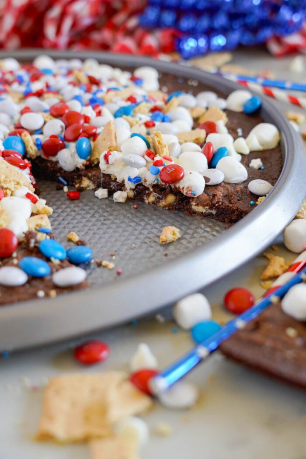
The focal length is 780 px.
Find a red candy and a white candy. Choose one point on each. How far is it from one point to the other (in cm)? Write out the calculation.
Red candy: pixel (92, 352), depth ≈ 29.1 cm
White candy: pixel (179, 396), depth ≈ 27.6 cm
Offset across the image ≈ 3.5 cm
Depth offset = 29.1 − 27.6 = 1.5 cm
Distance = √(offset across the image² + depth offset²) = √(3.5² + 1.5²) = 3.8 cm
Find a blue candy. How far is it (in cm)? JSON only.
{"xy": [35, 266], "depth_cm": 31.0}
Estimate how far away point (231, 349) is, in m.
0.277
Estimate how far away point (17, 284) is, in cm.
30.7
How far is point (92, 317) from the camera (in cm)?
28.8
